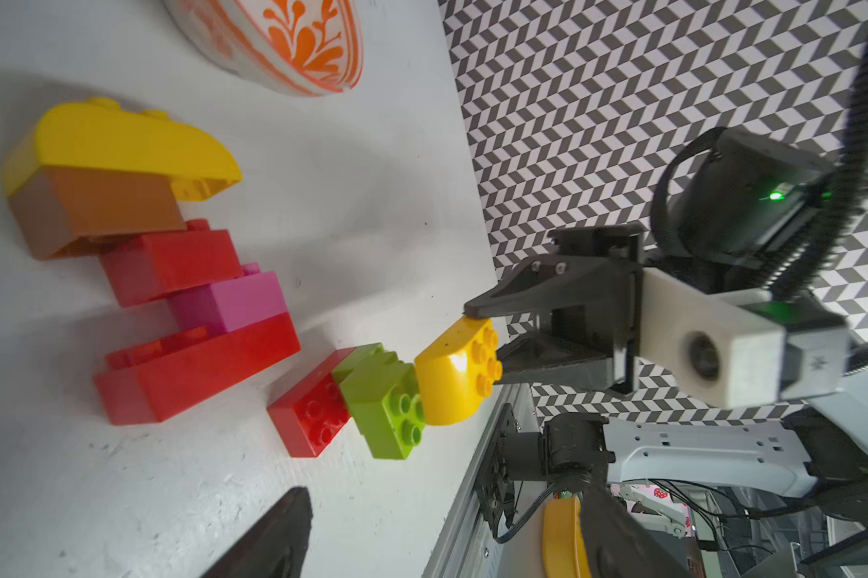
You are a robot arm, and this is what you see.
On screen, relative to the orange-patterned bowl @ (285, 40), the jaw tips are lower.
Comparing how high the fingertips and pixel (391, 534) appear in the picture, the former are higher.
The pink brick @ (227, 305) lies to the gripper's left.
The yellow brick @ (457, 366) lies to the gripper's right.
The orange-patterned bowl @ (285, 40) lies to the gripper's left.
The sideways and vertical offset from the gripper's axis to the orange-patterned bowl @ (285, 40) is 88 millimetres left and 135 millimetres up.
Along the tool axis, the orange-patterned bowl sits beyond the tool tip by 186 millimetres.
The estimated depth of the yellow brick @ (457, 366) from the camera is 145 millimetres.
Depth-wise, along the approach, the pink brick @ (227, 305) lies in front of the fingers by 58 millimetres.
